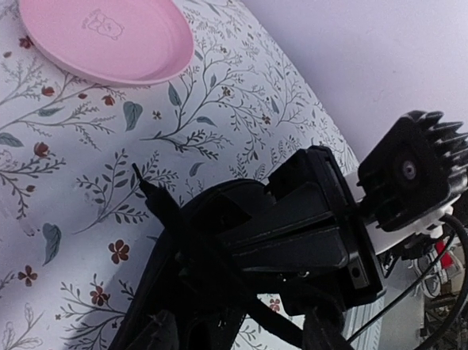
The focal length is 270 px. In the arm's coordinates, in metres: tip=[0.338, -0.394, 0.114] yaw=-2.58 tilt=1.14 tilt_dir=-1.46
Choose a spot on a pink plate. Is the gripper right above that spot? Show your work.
Pink plate: pixel (128, 43)
Going straight down, the gripper lands at: (138, 317)
Offset right in the picture ≈ -0.067 m
Offset up in the picture ≈ 0.247 m
Picture right, in the arm's axes = (cos(yaw), sin(yaw)) = (cos(-2.58), sin(-2.58)) = (-0.846, -0.533)
Picture up, in the arm's axes = (-sin(yaw), cos(yaw)) = (0.533, -0.846)
Move = offset right * picture right + offset up * picture up = -0.067 * (-0.846, -0.533) + 0.247 * (0.533, -0.846) = (0.188, -0.173) m
Target = tip + move = (0.338, -0.394) + (0.188, -0.173) = (0.526, -0.567) m
Distance to move = sqrt(0.188^2 + (-0.173)^2) = 0.255 m
Lined up (within 0.02 m)? 0.255 >= 0.02, so no
